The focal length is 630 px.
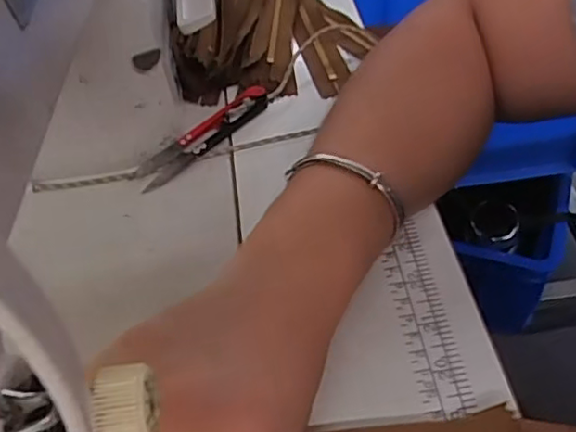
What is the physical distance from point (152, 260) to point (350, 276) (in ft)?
0.406

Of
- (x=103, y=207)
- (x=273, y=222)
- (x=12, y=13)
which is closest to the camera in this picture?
(x=12, y=13)

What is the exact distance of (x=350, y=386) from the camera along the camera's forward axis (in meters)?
0.284

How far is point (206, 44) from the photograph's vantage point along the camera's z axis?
17.13 inches

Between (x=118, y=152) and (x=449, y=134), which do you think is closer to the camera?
(x=449, y=134)

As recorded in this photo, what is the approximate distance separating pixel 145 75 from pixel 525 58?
21.0 centimetres

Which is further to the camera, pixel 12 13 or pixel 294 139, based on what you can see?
pixel 294 139

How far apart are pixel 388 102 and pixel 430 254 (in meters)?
0.083

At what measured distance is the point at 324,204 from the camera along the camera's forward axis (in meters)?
0.278

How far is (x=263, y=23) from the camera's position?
0.472m

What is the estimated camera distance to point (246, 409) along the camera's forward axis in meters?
0.210

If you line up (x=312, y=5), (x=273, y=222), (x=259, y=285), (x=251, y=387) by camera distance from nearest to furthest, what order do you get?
(x=251, y=387) < (x=259, y=285) < (x=273, y=222) < (x=312, y=5)

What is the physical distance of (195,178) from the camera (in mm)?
390

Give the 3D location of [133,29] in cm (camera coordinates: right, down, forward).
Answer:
(-8.2, -10.0, 33.4)

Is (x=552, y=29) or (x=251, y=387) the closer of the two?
(x=251, y=387)

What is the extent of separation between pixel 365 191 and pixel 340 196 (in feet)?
0.049

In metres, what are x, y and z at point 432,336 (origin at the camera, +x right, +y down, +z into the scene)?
(0.069, 0.058, 0.299)

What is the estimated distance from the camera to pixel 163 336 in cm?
23.3

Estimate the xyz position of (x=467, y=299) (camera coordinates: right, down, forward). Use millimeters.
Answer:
(90, 42, 314)

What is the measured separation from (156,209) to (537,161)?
48.1cm

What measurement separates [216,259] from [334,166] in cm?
8.9

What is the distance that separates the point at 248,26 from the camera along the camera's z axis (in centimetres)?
46.8

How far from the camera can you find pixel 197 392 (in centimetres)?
21.2
